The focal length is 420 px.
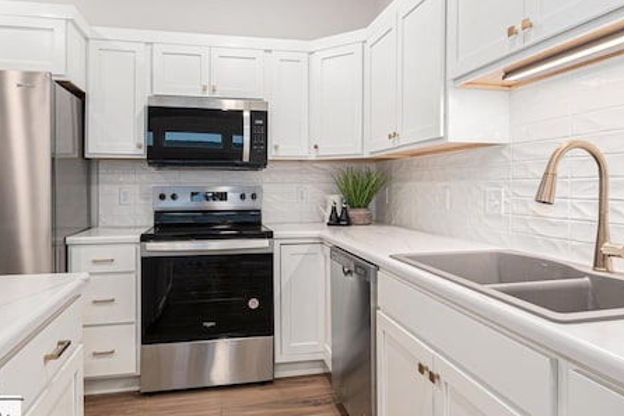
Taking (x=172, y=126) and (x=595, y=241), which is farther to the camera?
(x=172, y=126)

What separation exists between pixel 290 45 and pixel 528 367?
2.56m

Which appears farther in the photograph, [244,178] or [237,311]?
[244,178]

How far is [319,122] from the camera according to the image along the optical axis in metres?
2.98

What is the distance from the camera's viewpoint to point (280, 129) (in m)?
2.96

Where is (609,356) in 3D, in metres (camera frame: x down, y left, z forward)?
(0.25, -0.49, 0.74)

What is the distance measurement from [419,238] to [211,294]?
125 cm

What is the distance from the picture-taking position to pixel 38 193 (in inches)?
84.0

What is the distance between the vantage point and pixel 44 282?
117 cm

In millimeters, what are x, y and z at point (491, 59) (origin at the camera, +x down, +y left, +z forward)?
(-527, -634, 1495)

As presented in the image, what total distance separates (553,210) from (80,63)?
8.73 feet

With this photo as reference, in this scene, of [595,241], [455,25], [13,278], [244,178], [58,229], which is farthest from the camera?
[244,178]

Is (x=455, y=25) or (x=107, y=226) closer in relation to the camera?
(x=455, y=25)

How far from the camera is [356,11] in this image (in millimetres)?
3394

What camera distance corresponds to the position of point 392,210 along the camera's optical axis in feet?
10.3

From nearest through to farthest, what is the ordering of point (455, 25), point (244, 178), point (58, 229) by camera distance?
1. point (455, 25)
2. point (58, 229)
3. point (244, 178)

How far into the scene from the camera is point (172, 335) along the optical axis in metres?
2.50

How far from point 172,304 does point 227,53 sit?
5.48 ft

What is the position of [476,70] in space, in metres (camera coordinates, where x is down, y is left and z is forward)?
(-0.53, -0.62, 1.61)

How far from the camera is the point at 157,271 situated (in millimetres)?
2448

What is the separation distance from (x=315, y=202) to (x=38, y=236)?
73.5 inches

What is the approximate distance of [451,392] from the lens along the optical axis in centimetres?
126

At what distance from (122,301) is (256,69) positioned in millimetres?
1726
